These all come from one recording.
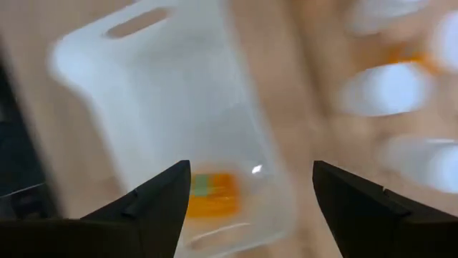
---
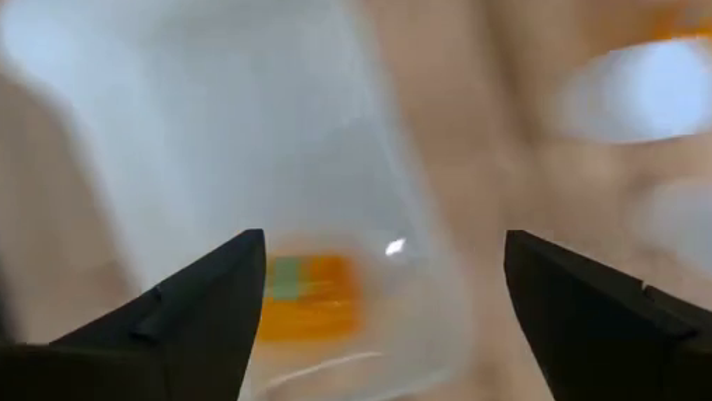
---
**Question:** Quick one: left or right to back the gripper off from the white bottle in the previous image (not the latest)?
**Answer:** left

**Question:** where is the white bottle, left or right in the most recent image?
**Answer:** right

